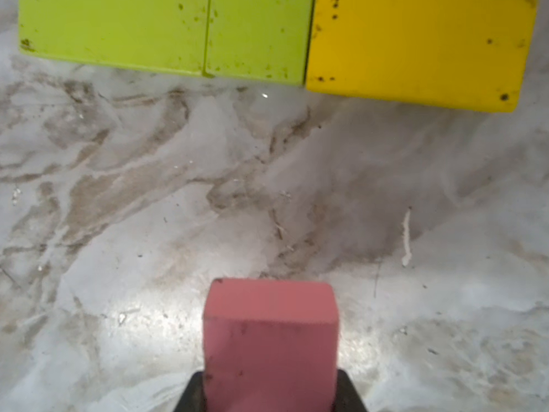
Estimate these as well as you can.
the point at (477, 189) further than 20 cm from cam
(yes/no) No
